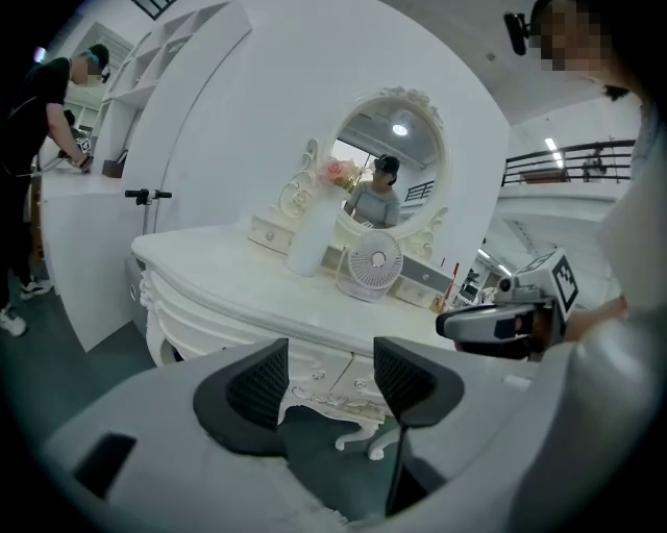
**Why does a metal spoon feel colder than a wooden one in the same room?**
Metal conducts heat away from your hand faster than wood does.

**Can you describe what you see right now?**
I see an ornate white dressing table with an oval mirror, a small fan and a vase of flowers, with people nearby holding devices and my gripper jaws in front.

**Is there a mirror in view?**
Yes, there is.

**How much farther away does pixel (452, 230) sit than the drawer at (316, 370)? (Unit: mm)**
369

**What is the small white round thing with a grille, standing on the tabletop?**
A small desk fan.

